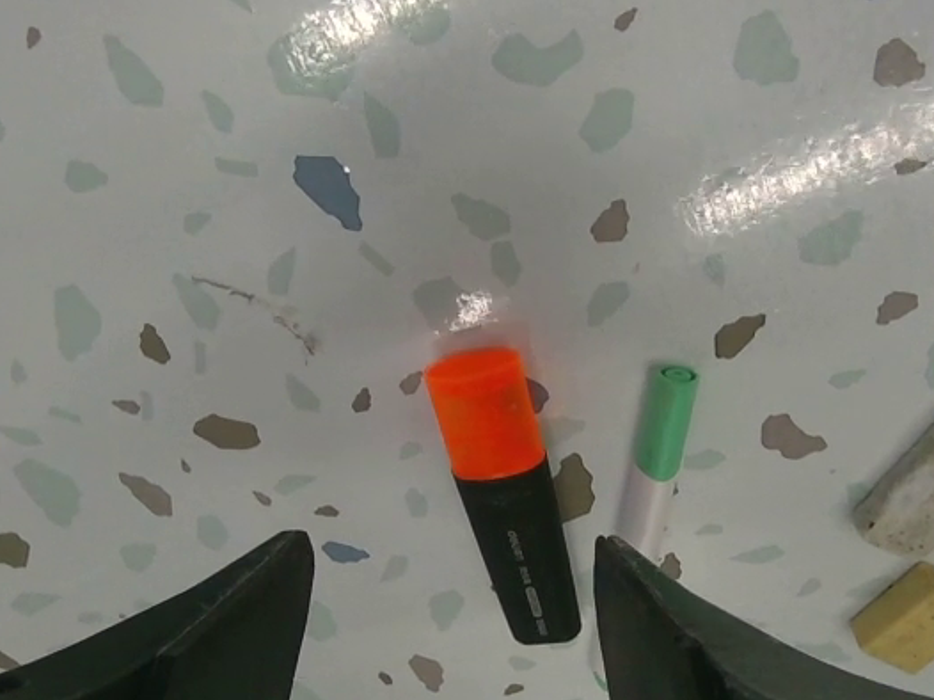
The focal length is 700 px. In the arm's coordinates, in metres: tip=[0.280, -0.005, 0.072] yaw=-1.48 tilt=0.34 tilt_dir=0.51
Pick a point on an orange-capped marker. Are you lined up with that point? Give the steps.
Orange-capped marker: at (480, 388)
Spot straight below the gripper: (479, 439)
Error right in the image ≈ -0.001 m
Error up in the image ≈ 0.015 m
Image right, in the arm's axes = (cos(yaw), sin(yaw)) = (cos(-1.48), sin(-1.48)) = (0.091, -0.996)
Image up, in the arm's axes = (-sin(yaw), cos(yaw)) = (0.996, 0.091)
Move = error right × image right + error up × image up = -0.001 × (0.091, -0.996) + 0.015 × (0.996, 0.091) = (0.015, 0.002) m
Goal = tip + move = (0.280, -0.005) + (0.015, 0.002) = (0.295, -0.003) m
Distance to move = √(0.015² + 0.002²) = 0.015 m
Lined up (within 0.02 m)? 0.015 < 0.02, so yes
